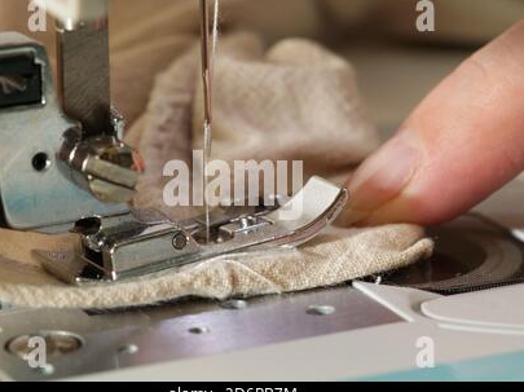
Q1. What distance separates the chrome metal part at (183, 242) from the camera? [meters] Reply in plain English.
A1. Roughly 0.221 metres from the viewpoint.

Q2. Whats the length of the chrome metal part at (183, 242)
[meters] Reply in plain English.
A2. Best guess, 0.034 metres.

